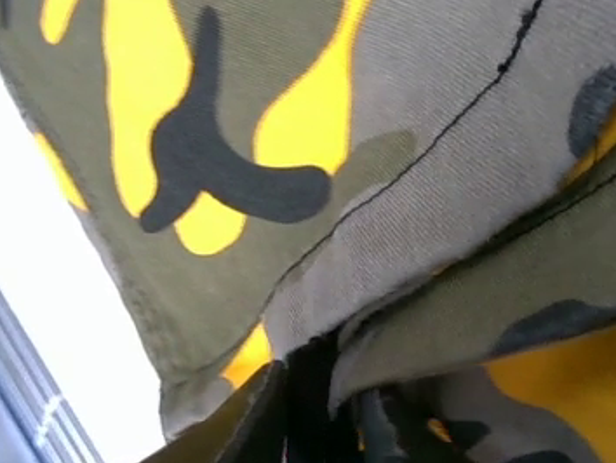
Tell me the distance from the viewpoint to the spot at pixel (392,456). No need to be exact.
9 cm
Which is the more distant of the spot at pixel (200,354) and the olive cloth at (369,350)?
the spot at pixel (200,354)
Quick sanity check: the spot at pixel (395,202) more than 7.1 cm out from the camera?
yes
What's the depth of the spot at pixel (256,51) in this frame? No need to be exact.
16 cm
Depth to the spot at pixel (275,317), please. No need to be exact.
16 cm
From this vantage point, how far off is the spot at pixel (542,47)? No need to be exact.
10 cm
